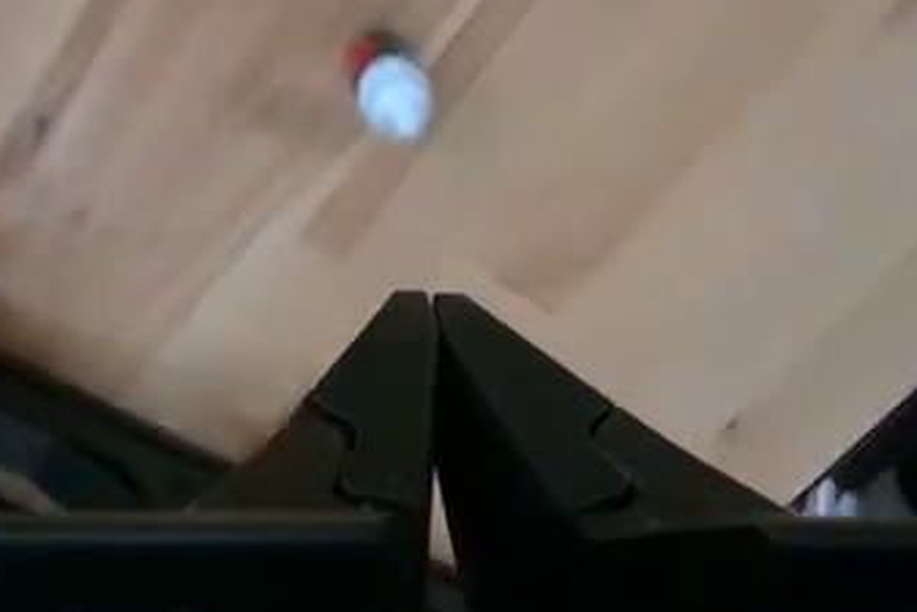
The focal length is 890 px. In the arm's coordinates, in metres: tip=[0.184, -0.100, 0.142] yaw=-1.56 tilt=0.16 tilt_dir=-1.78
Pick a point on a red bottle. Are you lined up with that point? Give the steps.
Red bottle: pixel (388, 94)
Spot straight below the gripper: (314, 56)
Error right in the image ≈ 0.014 m
Error up in the image ≈ -0.001 m
Image right, in the arm's axes = (cos(yaw), sin(yaw)) = (cos(-1.56), sin(-1.56)) = (0.011, -1.000)
Image up, in the arm's axes = (-sin(yaw), cos(yaw)) = (1.000, 0.011)
Move = error right · image right + error up · image up = 0.014 · (0.011, -1.000) + (-0.001) · (1.000, 0.011) = (-0.001, -0.014) m
Goal = tip + move = (0.184, -0.100) + (-0.001, -0.014) = (0.183, -0.114) m
Distance to move = √((-0.001)² + (-0.014)²) = 0.014 m
Lined up (within 0.02 m)? 0.014 < 0.02, so yes
